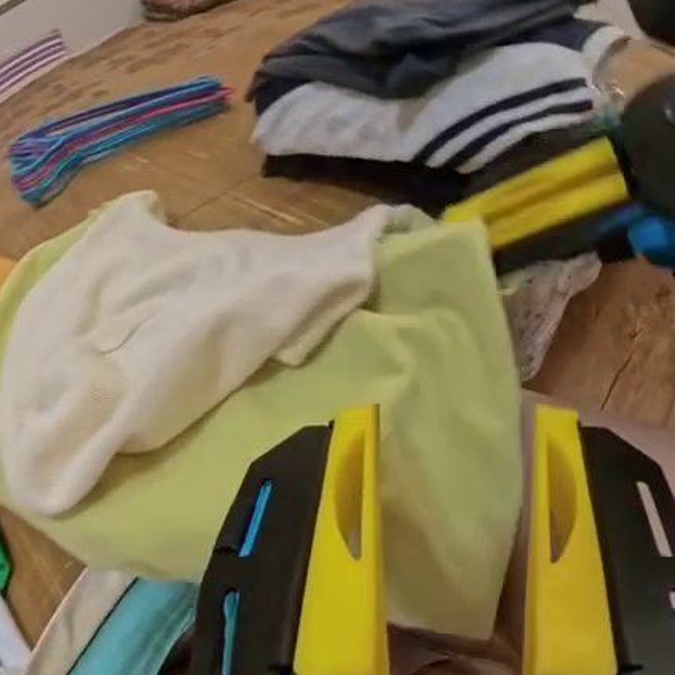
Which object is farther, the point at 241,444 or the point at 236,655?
the point at 241,444

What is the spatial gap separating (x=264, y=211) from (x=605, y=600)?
462 millimetres

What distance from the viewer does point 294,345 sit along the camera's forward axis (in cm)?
25.7

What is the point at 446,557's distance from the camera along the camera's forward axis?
167 mm

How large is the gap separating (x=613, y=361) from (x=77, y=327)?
0.983 meters

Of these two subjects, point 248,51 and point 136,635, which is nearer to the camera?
point 136,635

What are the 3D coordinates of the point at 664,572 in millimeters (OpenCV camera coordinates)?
(56, 41, 56)

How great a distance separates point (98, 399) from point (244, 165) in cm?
40.1

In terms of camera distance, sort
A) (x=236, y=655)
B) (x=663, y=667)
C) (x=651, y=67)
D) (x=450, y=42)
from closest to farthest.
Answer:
(x=663, y=667) → (x=236, y=655) → (x=450, y=42) → (x=651, y=67)

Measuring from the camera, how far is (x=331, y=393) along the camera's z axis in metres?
0.237

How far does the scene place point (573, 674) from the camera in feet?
0.155

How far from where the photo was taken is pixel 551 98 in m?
0.318

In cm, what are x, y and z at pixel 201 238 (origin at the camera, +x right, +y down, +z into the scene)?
(-12.1, -8.7, 39.6)

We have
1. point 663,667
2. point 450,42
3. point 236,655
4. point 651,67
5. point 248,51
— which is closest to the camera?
point 663,667

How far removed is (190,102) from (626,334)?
101.4 cm

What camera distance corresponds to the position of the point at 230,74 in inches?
33.38

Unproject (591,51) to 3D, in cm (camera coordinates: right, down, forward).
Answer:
(21.2, -28.4, 33.9)

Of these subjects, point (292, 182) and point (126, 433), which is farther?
point (292, 182)

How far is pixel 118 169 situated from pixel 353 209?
0.407 meters

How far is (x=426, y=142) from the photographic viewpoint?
35.3 centimetres

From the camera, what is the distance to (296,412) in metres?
0.235

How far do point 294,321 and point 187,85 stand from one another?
0.617m

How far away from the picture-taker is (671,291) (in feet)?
3.240
